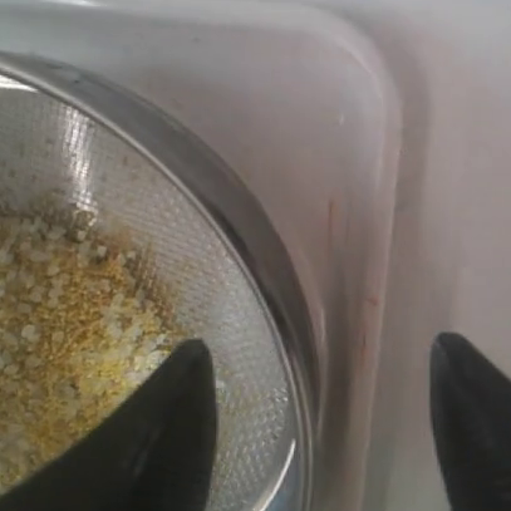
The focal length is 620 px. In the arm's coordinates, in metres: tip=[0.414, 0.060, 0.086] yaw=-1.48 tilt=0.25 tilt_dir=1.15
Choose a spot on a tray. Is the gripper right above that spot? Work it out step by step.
Tray: pixel (343, 134)
Where the gripper would land: (362, 282)
Error right in the picture: about -0.007 m
Error up in the picture: about 0.044 m
Picture right, in the arm's axes = (cos(yaw), sin(yaw)) = (cos(-1.48), sin(-1.48)) = (0.091, -0.996)
Picture up, in the arm's axes = (-sin(yaw), cos(yaw)) = (0.996, 0.091)
Move = error right * picture right + error up * picture up = -0.007 * (0.091, -0.996) + 0.044 * (0.996, 0.091) = (0.043, 0.011) m
New position = tip + move = (0.414, 0.060) + (0.043, 0.011) = (0.457, 0.071) m
Length of the move = sqrt(0.043^2 + 0.011^2) = 0.044 m
Lined up (within 0.02 m)? 0.044 >= 0.02, so no
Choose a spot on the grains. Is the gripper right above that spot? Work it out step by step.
Grains: pixel (11, 324)
Where the gripper would land: (362, 282)
Error right in the picture: about -0.112 m
Error up in the picture: about -0.021 m
Picture right, in the arm's axes = (cos(yaw), sin(yaw)) = (cos(-1.48), sin(-1.48)) = (0.091, -0.996)
Picture up, in the arm's axes = (-sin(yaw), cos(yaw)) = (0.996, 0.091)
Move = error right * picture right + error up * picture up = -0.112 * (0.091, -0.996) + (-0.021) * (0.996, 0.091) = (-0.031, 0.110) m
New position = tip + move = (0.414, 0.060) + (-0.031, 0.110) = (0.383, 0.170) m
Length of the move = sqrt((-0.031)^2 + 0.110^2) = 0.114 m
Lined up (within 0.02 m)? 0.114 >= 0.02, so no
